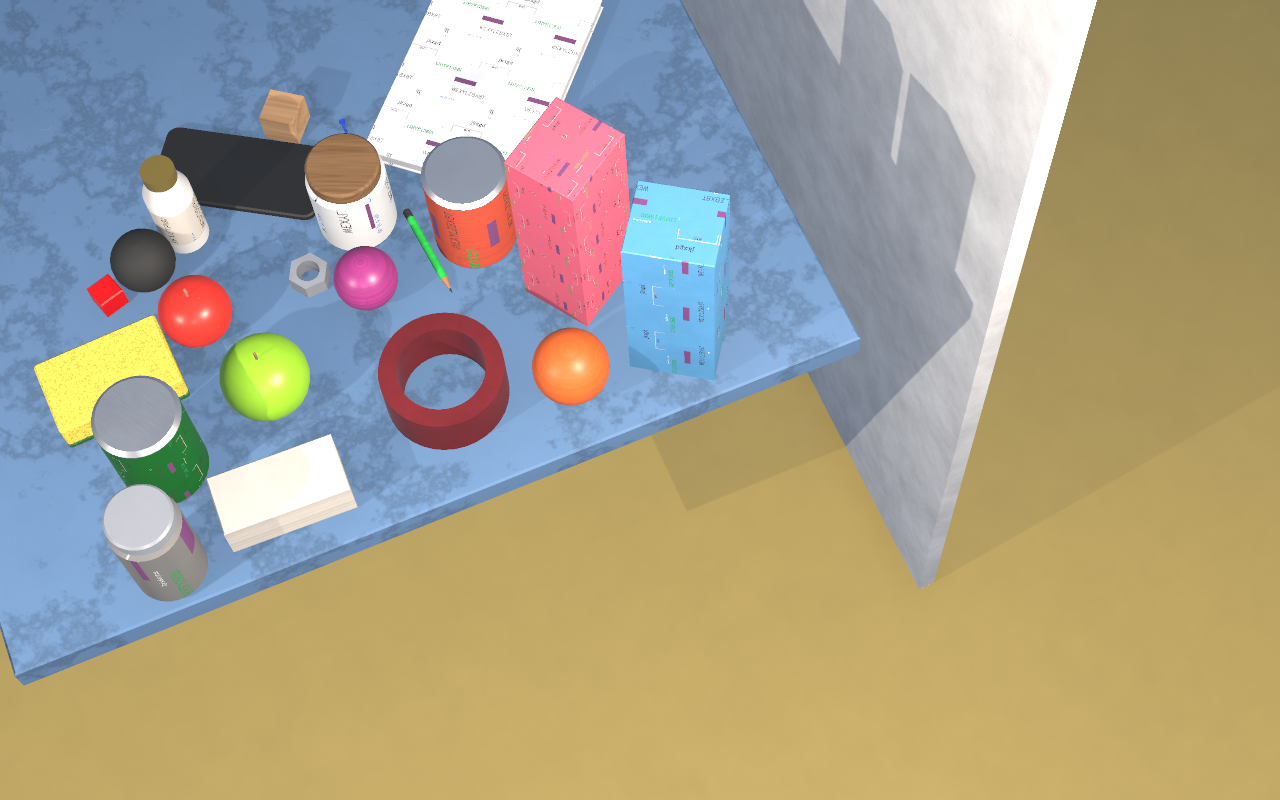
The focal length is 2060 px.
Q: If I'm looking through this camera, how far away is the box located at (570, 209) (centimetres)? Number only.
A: 163
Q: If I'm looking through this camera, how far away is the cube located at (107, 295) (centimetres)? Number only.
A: 182
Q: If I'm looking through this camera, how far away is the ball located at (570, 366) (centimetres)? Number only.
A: 173
